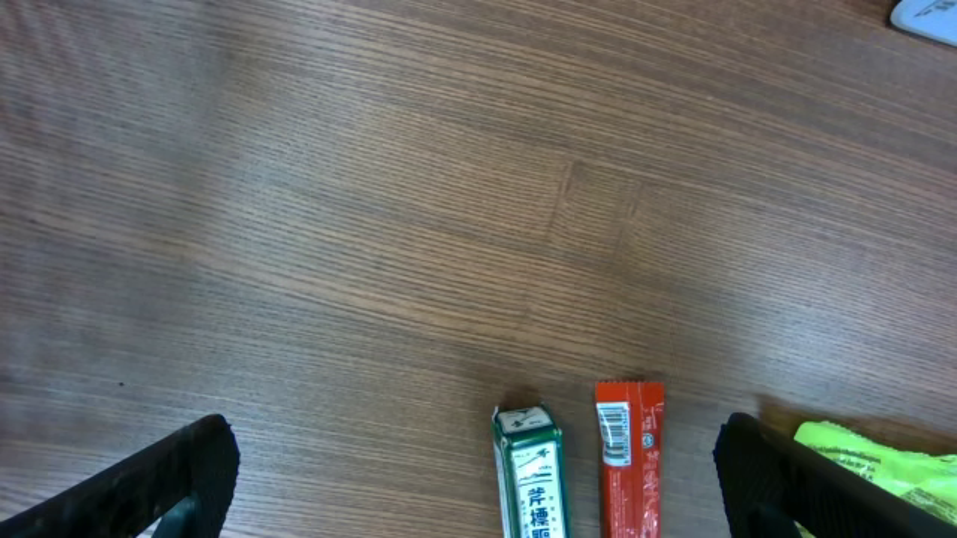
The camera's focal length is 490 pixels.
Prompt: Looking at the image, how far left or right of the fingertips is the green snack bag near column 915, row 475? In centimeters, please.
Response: Right by 23.9 centimeters

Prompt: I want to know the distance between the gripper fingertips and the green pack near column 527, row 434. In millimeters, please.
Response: 137 millimeters

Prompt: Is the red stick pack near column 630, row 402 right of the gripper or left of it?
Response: Right

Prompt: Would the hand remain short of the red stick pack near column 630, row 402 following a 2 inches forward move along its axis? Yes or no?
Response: Yes

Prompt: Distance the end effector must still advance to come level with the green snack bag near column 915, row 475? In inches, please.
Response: 4.6 inches

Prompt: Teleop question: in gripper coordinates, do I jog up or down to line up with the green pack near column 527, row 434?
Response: Down

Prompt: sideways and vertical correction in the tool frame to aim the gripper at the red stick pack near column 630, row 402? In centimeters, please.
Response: Right by 7.8 centimeters, then down by 9.8 centimeters

